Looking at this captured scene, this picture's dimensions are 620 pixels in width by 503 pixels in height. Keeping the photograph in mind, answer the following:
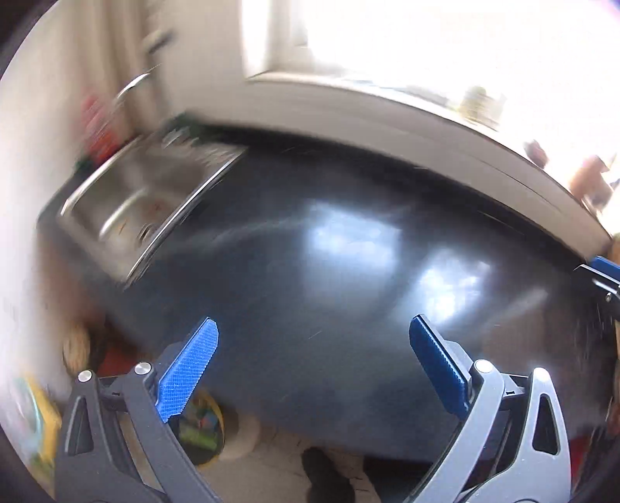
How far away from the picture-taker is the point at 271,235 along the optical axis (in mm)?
369

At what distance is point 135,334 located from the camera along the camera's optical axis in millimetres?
252

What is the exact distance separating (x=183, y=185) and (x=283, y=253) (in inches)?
16.78

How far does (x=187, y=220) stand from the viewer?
38.0 centimetres

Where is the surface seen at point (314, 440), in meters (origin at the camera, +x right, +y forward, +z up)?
(0.004, 0.202, -0.209)

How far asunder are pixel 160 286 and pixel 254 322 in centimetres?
15.7

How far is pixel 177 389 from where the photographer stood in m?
0.068

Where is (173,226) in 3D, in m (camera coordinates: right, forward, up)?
(-0.241, 0.367, 0.043)

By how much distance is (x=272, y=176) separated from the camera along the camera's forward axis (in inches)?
18.15

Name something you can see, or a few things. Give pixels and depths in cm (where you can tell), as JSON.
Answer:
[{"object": "window", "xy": [387, 35]}, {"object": "dark countertop", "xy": [348, 240], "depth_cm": 37.2}, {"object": "steel sink", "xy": [131, 209], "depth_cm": 61.6}]

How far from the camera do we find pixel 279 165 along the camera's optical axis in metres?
0.486

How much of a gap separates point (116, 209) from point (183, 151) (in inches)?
13.43

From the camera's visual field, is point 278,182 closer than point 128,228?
Yes

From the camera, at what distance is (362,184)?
45.9 cm

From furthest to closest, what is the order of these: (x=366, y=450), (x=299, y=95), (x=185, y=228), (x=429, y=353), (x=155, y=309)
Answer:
1. (x=299, y=95)
2. (x=185, y=228)
3. (x=155, y=309)
4. (x=366, y=450)
5. (x=429, y=353)

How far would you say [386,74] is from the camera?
0.381m

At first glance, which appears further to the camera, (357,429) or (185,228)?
(185,228)

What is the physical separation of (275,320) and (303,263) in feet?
0.308
